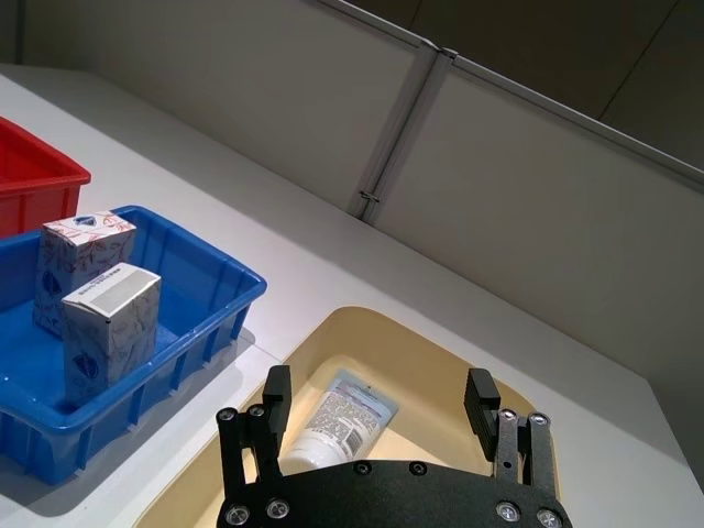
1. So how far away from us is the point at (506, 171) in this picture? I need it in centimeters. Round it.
80
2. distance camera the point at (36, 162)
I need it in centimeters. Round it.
50
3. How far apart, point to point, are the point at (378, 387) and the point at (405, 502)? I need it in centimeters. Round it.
38
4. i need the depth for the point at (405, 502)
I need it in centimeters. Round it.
11
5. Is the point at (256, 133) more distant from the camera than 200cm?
No
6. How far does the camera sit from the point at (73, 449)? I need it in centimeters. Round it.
28
